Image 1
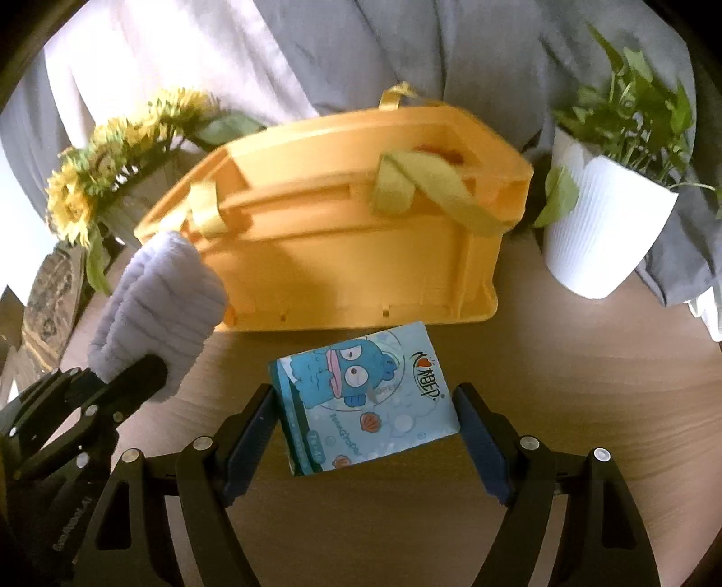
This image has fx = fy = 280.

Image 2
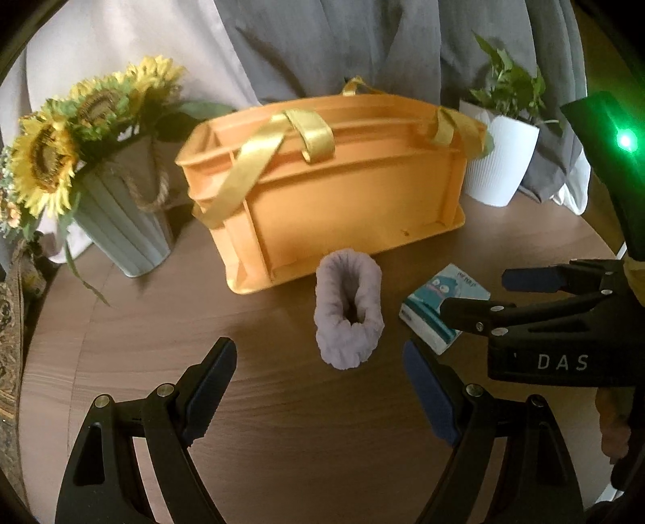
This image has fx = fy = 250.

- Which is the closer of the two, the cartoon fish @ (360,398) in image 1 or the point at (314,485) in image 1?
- Looking at the cartoon fish @ (360,398) in image 1 and the point at (314,485) in image 1, the camera sits closer to the cartoon fish @ (360,398) in image 1.
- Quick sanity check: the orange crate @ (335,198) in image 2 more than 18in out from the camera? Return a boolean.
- False
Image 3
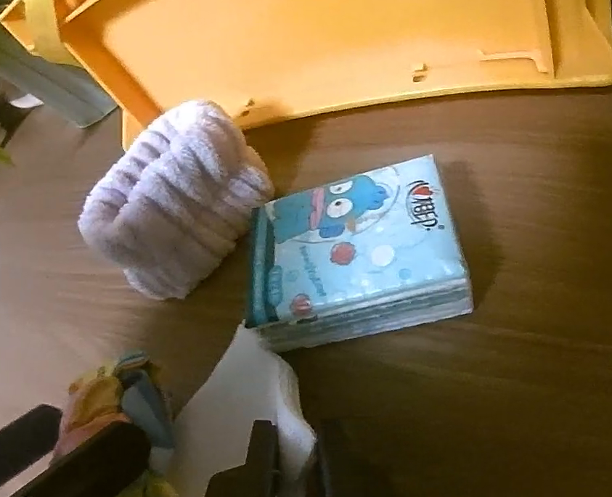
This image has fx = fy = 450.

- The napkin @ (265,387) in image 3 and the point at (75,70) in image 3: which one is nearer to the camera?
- Looking at the napkin @ (265,387) in image 3 and the point at (75,70) in image 3, what sits nearer the lens is the napkin @ (265,387) in image 3.
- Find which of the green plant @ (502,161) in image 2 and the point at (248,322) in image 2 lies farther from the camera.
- Of the green plant @ (502,161) in image 2 and the point at (248,322) in image 2, the more distant from the viewpoint is the green plant @ (502,161) in image 2.
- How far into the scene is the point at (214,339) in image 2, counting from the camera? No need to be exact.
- From where the picture was taken, the point at (214,339) in image 2 is about 8in away.
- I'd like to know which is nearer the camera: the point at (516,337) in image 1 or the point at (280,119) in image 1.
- Of the point at (280,119) in image 1 and the point at (516,337) in image 1, the one nearer the lens is the point at (516,337) in image 1.
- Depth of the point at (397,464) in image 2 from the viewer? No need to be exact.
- The camera is separated from the point at (397,464) in image 2 by 5in.
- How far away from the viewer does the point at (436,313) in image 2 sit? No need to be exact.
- Looking through the camera, the point at (436,313) in image 2 is about 7in away.
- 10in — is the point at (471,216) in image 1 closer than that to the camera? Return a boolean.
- True
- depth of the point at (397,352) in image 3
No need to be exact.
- Relative to the camera, the point at (397,352) in image 3 sits at a depth of 5in.
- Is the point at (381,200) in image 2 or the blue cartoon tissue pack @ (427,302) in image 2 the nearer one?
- In the depth comparison of the point at (381,200) in image 2 and the blue cartoon tissue pack @ (427,302) in image 2, the closer one is the blue cartoon tissue pack @ (427,302) in image 2.
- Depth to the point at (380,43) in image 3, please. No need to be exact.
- The depth of the point at (380,43) in image 3 is 7in.
